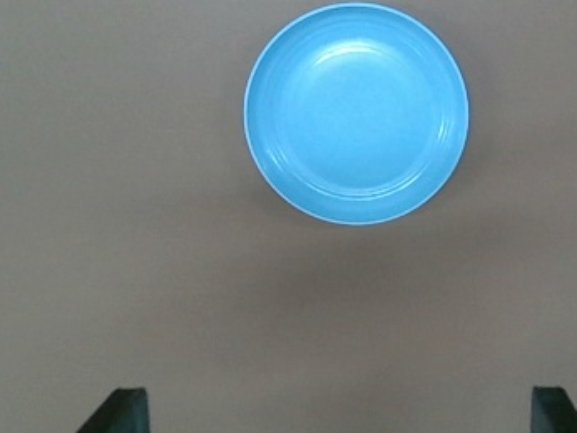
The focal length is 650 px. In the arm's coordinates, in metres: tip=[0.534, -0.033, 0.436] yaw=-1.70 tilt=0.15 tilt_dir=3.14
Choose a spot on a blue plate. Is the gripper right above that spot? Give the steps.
Blue plate: pixel (357, 94)
Spot straight below the gripper: (362, 114)
Error right in the picture ≈ -0.004 m
Error up in the picture ≈ 0.019 m
Picture right, in the arm's axes = (cos(yaw), sin(yaw)) = (cos(-1.70), sin(-1.70)) = (-0.129, -0.992)
Picture up, in the arm's axes = (-sin(yaw), cos(yaw)) = (0.992, -0.129)
Move = error right × picture right + error up × picture up = -0.004 × (-0.129, -0.992) + 0.019 × (0.992, -0.129) = (0.019, 0.002) m
Target = tip + move = (0.534, -0.033) + (0.019, 0.002) = (0.553, -0.031) m
Length of the move = √(0.019² + 0.002²) = 0.019 m
Lined up (within 0.02 m)? 0.019 < 0.02, so yes
